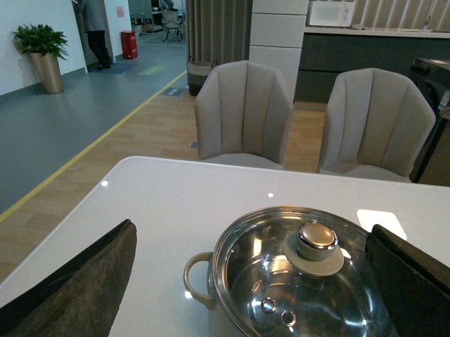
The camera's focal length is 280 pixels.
Point to a pot, then give the depth in mm. If something is missing from the image, reply 'NOT_FOUND'.
(210, 280), 343 mm
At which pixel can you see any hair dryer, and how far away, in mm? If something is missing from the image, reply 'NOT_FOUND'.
NOT_FOUND
Find the knob and give the pixel. If something is missing from the image, reply 'NOT_FOUND'.
(316, 239)
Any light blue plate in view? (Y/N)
N
